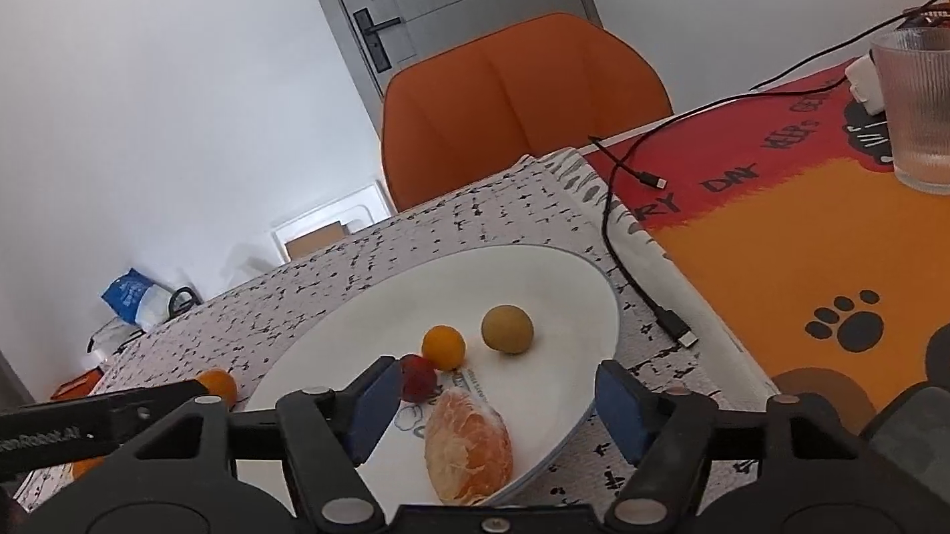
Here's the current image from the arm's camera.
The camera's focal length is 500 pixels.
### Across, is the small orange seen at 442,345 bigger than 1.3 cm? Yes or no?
Yes.

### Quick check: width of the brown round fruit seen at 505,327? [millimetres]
27 mm.

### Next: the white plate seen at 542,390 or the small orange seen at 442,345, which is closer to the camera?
The white plate.

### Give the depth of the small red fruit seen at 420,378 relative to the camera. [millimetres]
245 mm.

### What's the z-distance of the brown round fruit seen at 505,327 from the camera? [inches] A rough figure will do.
10 in.

